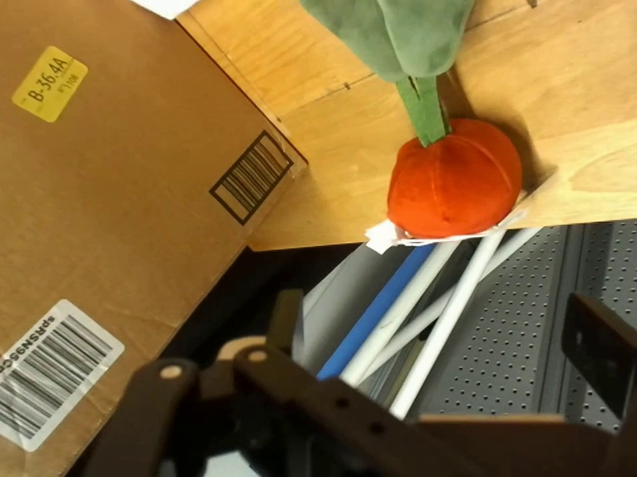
Question: Between the red-orange plush at pixel (454, 179) and pixel (78, 302), what's the distance?
a. 36 cm
b. 25 cm
Answer: b

Question: Between the cardboard box at pixel (116, 185) and pixel (259, 423), what's the distance?
a. 52 cm
b. 27 cm
Answer: b

Question: Between pixel (489, 266) and pixel (78, 268), what's the distance?
a. 18 cm
b. 8 cm
c. 39 cm
d. 84 cm
Answer: d

Question: Between pixel (594, 456) and pixel (466, 224), what's the distance?
a. 21 cm
b. 45 cm
c. 10 cm
Answer: a

Question: How far does the camera sit from the red-orange plush at pixel (454, 179)?
a. 14 cm
b. 28 cm
Answer: b

Question: camera to the cardboard box at pixel (116, 185) distance pls
a. 34 cm
b. 163 cm
c. 75 cm
d. 16 cm
Answer: a

Question: Measured from the camera, is pixel (594, 456) farther than pixel (259, 423)?
a. Yes
b. No
Answer: b

Question: Say the depth of pixel (466, 224).
a. 74 cm
b. 46 cm
c. 18 cm
d. 29 cm
Answer: d

